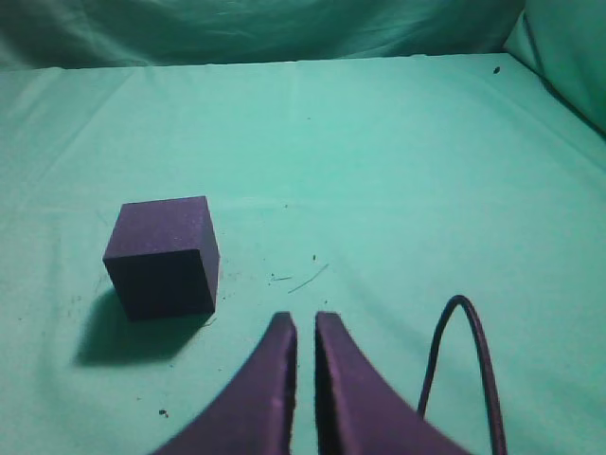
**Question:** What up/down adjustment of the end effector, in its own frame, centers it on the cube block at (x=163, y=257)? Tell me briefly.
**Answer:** The gripper should go 0.058 meters down.

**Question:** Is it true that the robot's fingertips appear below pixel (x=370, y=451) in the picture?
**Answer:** No.

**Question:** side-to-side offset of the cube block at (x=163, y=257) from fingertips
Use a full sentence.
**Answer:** The off-center distance of the cube block at (x=163, y=257) from the gripper centerline is 0.074 meters left.

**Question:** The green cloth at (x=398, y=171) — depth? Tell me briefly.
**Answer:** The depth of the green cloth at (x=398, y=171) is 0.413 meters.

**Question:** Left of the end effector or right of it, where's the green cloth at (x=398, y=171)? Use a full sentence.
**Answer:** Compared with the jaws, the green cloth at (x=398, y=171) is off to the right.

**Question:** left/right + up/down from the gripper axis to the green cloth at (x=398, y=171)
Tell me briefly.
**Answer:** Move 0.092 meters right and 0.066 meters down.

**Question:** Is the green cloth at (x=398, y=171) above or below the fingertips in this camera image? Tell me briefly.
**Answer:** In the camera image, the green cloth at (x=398, y=171) is above the fingertips.

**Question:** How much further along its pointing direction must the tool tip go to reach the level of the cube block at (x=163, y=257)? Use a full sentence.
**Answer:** The axial distance from the jaws to the cube block at (x=163, y=257) is 0.127 meters.

